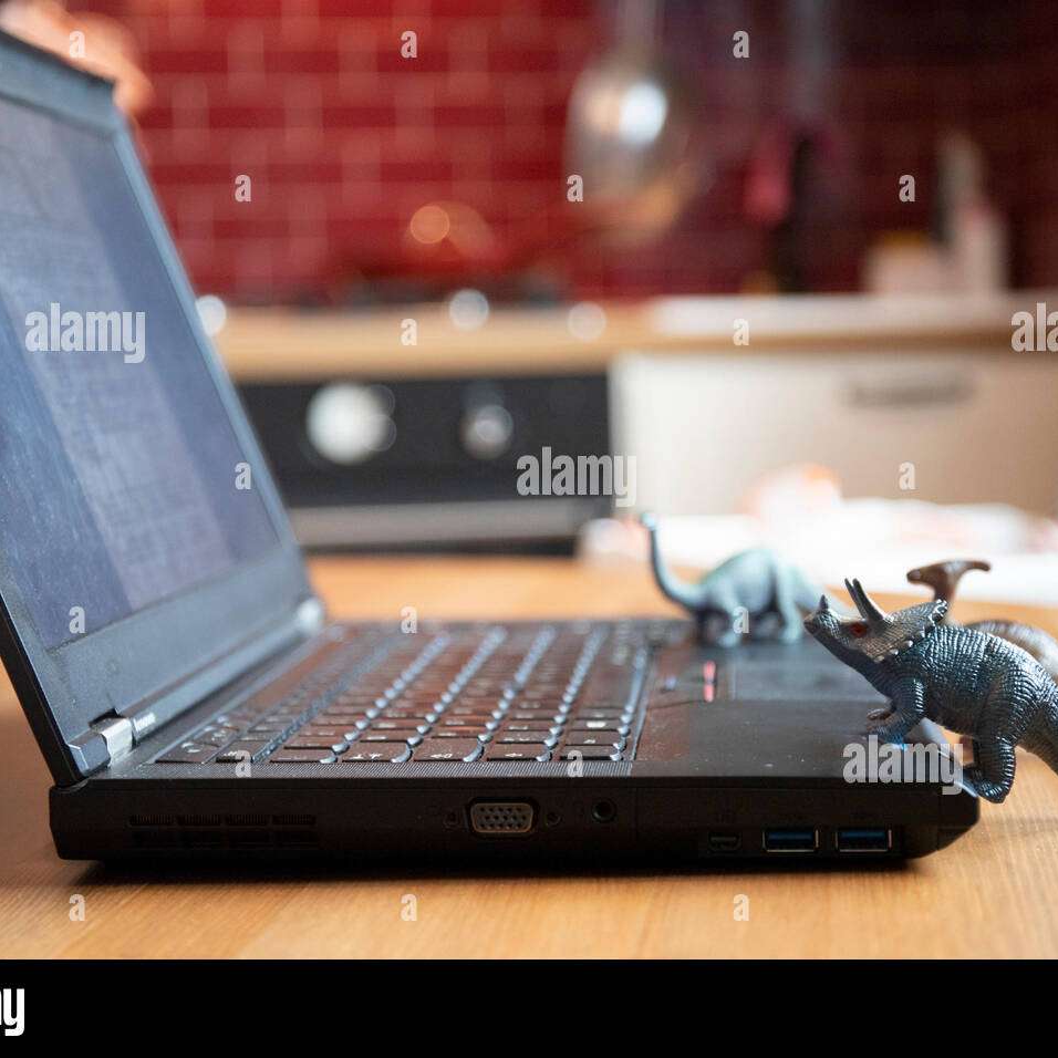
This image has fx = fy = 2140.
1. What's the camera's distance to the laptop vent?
The laptop vent sits 51.2 cm from the camera.
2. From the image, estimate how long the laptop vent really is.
Measured along its longest side, the laptop vent is about 4.4 cm.
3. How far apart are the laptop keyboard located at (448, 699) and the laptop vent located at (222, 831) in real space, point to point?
Taking depth into account, the laptop keyboard located at (448, 699) and the laptop vent located at (222, 831) are 9.7 cm apart.
